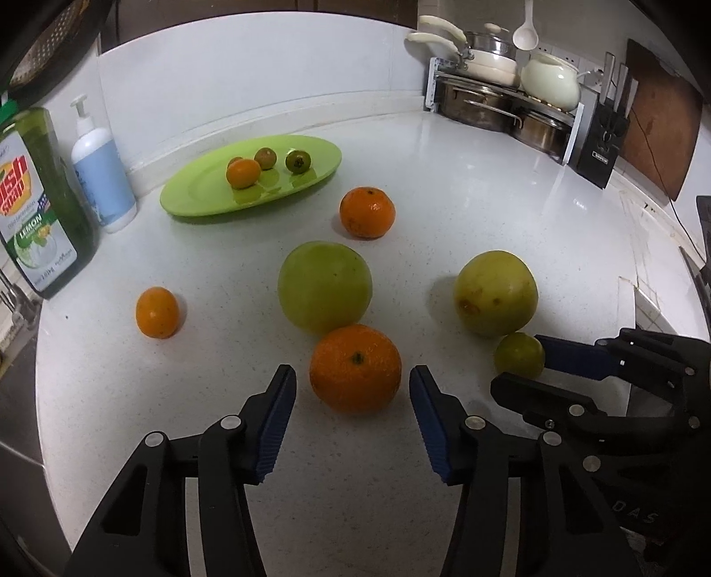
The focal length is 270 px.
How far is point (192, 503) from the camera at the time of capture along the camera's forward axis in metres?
0.089

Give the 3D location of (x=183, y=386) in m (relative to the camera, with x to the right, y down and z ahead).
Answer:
(-0.097, 0.049, 0.130)

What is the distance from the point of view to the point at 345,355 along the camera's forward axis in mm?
106

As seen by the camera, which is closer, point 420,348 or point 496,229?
point 420,348

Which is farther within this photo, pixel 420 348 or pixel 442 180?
pixel 442 180

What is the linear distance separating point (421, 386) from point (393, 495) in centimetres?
5.7

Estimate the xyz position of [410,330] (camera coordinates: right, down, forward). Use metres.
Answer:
(0.034, 0.017, 0.158)

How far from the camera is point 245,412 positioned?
80 mm

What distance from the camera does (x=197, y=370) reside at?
13.7 cm

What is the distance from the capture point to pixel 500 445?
0.199 feet

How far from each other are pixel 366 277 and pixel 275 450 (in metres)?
0.093

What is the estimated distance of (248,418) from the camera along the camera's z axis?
0.077m

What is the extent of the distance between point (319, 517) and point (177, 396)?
100 millimetres

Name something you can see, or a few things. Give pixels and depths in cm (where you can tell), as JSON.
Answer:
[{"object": "knife block", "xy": [604, 142]}, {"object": "pot rack", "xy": [509, 92], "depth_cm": 41.3}, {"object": "green plate", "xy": [200, 195], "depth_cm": 25.9}, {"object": "small orange fruit", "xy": [158, 311], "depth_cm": 13.5}]

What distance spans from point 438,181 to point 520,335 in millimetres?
228

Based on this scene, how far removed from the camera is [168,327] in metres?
0.141

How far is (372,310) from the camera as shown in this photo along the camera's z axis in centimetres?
16.7

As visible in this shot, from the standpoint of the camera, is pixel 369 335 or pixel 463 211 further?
pixel 463 211
